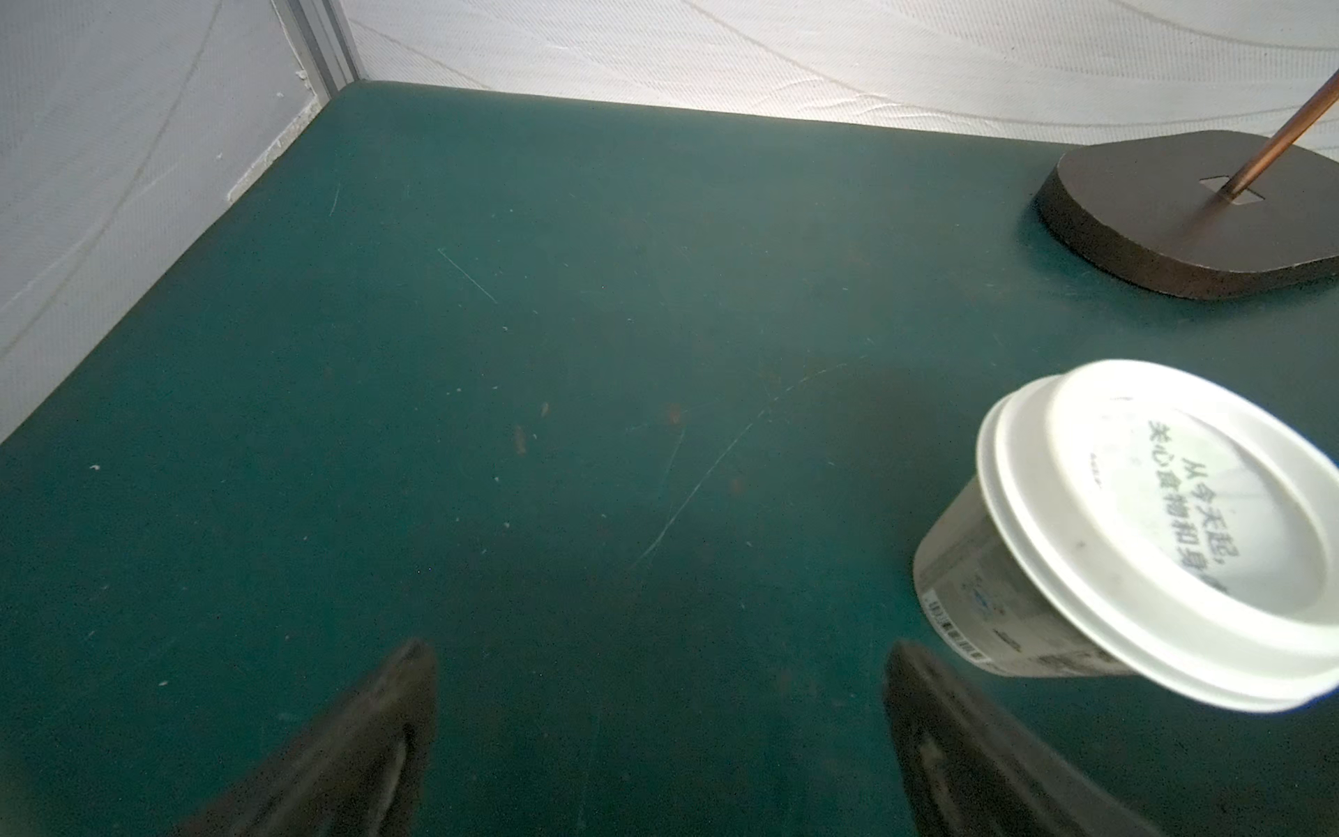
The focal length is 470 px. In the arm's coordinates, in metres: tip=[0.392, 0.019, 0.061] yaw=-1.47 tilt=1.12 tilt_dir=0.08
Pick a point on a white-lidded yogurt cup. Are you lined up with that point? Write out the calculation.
White-lidded yogurt cup: pixel (1137, 536)
Spot straight below the gripper: (654, 707)
Gap right in the picture ≈ 0.095 m
Gap up in the picture ≈ 0.021 m
Picture right, in the arm's axes = (cos(yaw), sin(yaw)) = (cos(-1.47), sin(-1.47)) = (0.101, -0.995)
Picture up, in the arm's axes = (-sin(yaw), cos(yaw)) = (0.995, 0.101)
Move = gap right × picture right + gap up × picture up = 0.095 × (0.101, -0.995) + 0.021 × (0.995, 0.101) = (0.030, -0.092) m
Target = tip + move = (0.392, 0.019) + (0.030, -0.092) = (0.422, -0.073) m
Distance to move = √(0.030² + (-0.092)²) = 0.097 m
Lined up (within 0.02 m)? 0.097 ≥ 0.02, so no
